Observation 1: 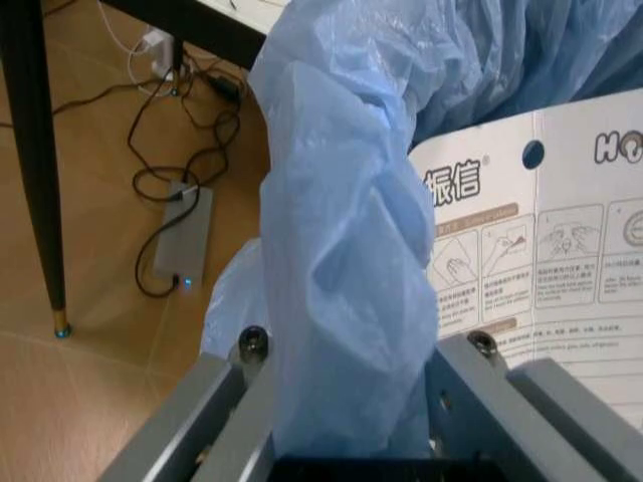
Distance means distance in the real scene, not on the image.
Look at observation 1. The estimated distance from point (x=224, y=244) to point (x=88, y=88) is 25.8 inches.
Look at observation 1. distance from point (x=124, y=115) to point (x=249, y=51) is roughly 42.0 inches
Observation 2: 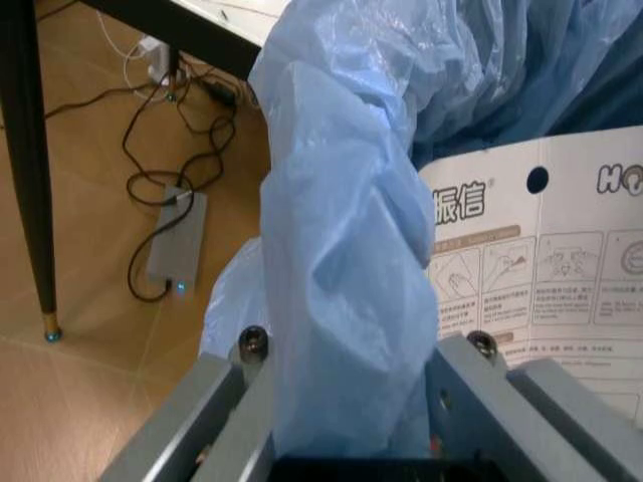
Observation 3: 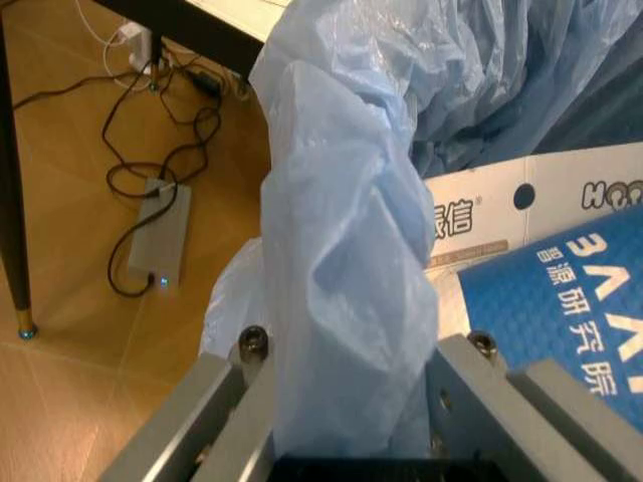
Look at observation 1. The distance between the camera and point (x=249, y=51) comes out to 12.2 inches.
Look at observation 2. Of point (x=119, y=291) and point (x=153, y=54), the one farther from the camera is point (x=153, y=54).
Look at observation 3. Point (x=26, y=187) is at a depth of 35.7 inches.
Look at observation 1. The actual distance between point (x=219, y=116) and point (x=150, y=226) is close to 18.2 inches.
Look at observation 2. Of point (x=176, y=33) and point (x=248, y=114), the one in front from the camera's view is point (x=176, y=33).
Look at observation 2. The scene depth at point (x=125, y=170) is 42.2 inches.
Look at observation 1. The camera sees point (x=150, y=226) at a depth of 40.0 inches.
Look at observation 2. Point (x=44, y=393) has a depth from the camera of 29.7 inches.
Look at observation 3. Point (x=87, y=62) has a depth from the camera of 45.7 inches.
